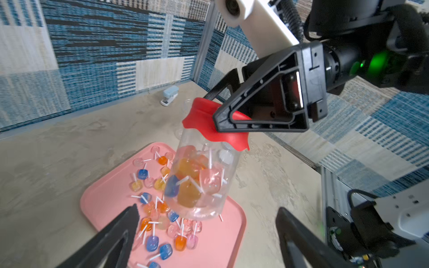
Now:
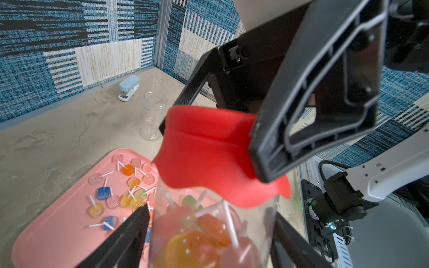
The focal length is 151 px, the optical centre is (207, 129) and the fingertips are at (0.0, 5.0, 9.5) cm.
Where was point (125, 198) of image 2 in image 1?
[158, 181]
